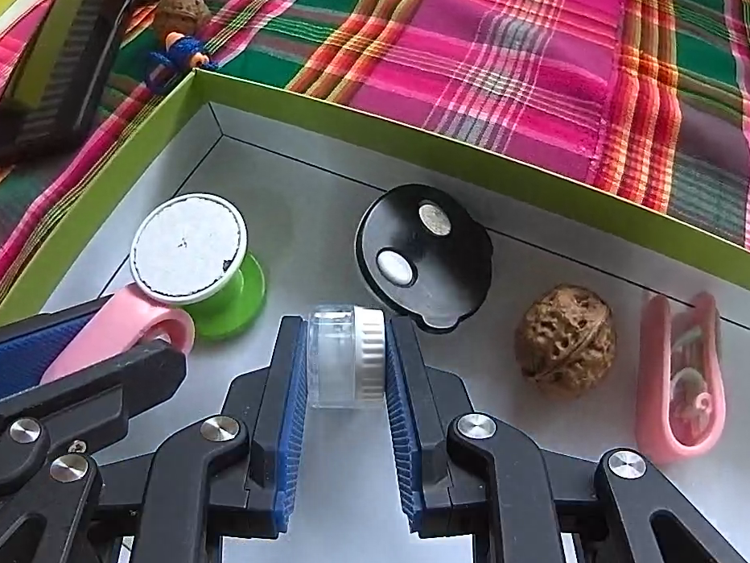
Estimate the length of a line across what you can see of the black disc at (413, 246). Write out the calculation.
Physical size ≈ 4.1 cm
Endpoints: (371, 205), (478, 309)
Size in the image = √((478 - 371)² + (309 - 205)²) = 149 px
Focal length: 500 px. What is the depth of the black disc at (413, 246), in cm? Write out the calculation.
Distance = focal length × physical size / size in the image = 500 × 4.1 / 149 = 13.8 cm
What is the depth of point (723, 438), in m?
0.102
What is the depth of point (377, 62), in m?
0.206
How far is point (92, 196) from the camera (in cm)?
14.5
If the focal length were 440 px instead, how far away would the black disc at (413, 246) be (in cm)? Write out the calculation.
Distance = focal length × physical size / size in the image = 440 × 4.1 / 149 = 12.1 cm
